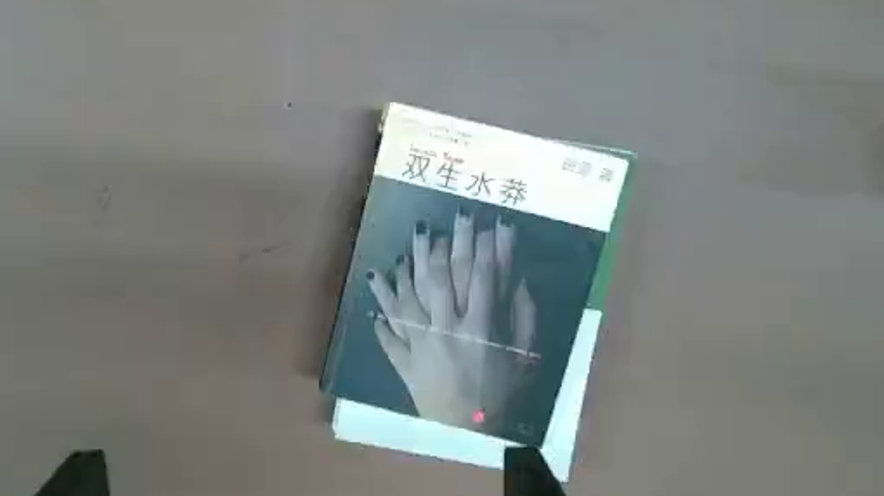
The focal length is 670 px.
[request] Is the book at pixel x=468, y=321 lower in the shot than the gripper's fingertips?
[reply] No.
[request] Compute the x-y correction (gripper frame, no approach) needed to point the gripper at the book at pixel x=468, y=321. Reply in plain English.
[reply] You'd move 91 mm to the right and 55 mm down.
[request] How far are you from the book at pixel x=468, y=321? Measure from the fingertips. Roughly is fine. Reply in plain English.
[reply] That's about 328 mm.
